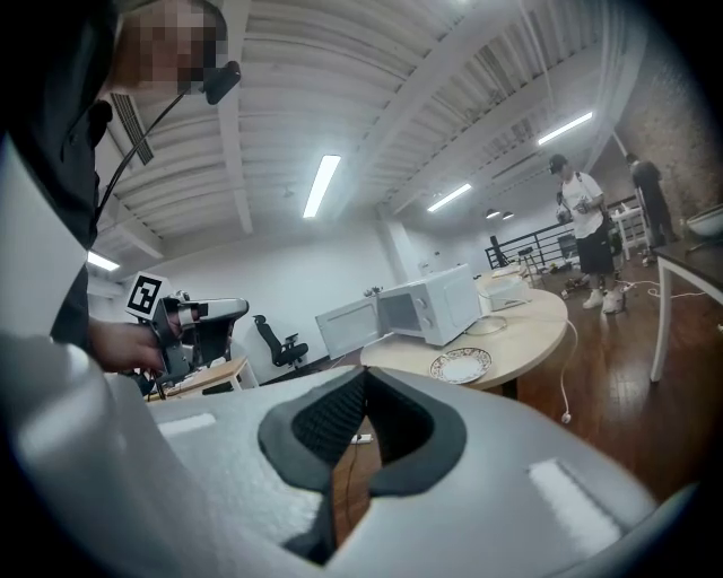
Please report the distance between the lens and the plate located at (461, 365). Use m. Round it.
About 0.4 metres from the camera.
Depth order question: does the spot at (247, 274) come after the spot at (377, 204) going away from the camera? Yes or no?
No
which is deeper the spot at (299, 273) or the spot at (253, 300)
It would be the spot at (299, 273).
how far away is the spot at (476, 155) from the camera in this shot
Use m. Round it.
Depth: 2.6 metres.
How far from the camera would you say the spot at (366, 289) is (m)? Round it.
It's about 3.6 metres away.
Depth of the spot at (392, 177) from the viewer (m)? Round it.
It's about 2.9 metres away.
